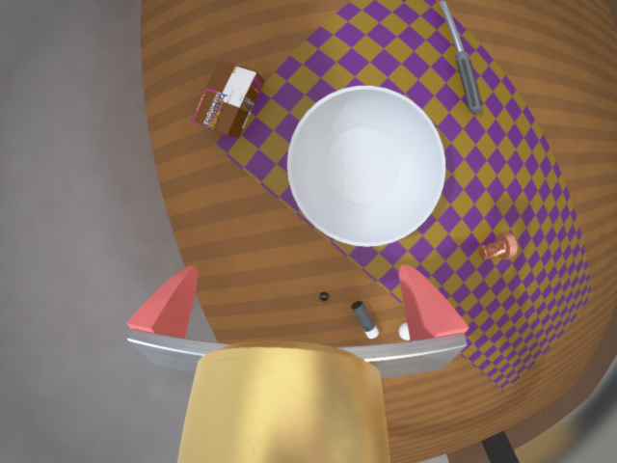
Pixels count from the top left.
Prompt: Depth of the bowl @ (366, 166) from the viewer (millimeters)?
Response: 215

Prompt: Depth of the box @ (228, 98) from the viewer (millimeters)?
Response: 175

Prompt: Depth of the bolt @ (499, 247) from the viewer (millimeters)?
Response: 214

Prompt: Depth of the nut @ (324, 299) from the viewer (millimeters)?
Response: 261

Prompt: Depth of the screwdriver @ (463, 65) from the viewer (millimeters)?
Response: 168

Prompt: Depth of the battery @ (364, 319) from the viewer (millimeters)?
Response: 254

